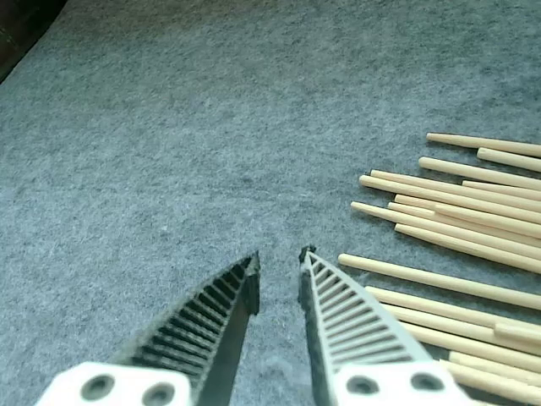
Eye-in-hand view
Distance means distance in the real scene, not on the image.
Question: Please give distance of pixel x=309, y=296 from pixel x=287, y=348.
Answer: 9.0 cm.

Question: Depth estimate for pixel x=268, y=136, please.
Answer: 25.5 cm.

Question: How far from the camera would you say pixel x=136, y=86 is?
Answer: 34.1 cm.

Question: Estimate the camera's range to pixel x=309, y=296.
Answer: 10.0 cm.

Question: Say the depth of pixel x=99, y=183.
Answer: 28.6 cm.

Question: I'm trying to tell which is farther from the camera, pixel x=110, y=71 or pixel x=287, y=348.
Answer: Pixel x=110, y=71.

